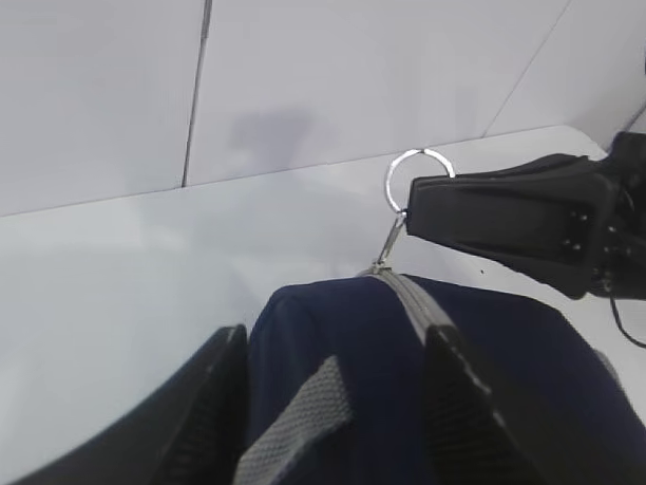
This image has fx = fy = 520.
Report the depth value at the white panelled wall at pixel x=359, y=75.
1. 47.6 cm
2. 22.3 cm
1.
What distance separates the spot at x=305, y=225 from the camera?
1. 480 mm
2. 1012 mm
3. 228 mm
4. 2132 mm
1.
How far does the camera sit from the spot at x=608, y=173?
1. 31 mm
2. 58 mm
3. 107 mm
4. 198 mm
4.
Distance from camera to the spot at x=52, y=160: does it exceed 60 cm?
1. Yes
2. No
2.
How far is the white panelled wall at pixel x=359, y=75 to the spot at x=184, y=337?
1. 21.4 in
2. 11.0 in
2.
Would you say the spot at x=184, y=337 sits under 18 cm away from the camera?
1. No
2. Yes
1.
